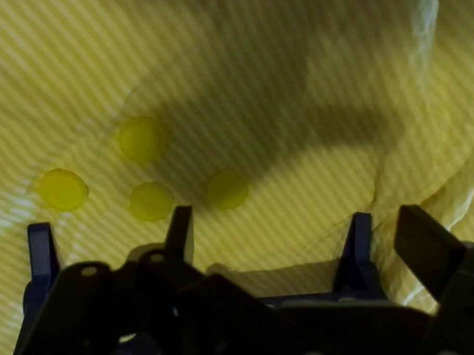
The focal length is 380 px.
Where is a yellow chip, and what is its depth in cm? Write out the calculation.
Position in the image: (61, 187)
Opposite edges: (43, 176), (81, 204)
Span in the image = √((81 − 43)² + (204 − 176)²) = 47 px
Physical span ≈ 3.2 cm
Depth = focal length × physical span ÷ span in the image = 380 × 3.2 ÷ 47 = 25.9 cm
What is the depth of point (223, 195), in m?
0.293
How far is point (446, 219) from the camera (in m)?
0.273
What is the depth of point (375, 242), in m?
0.328
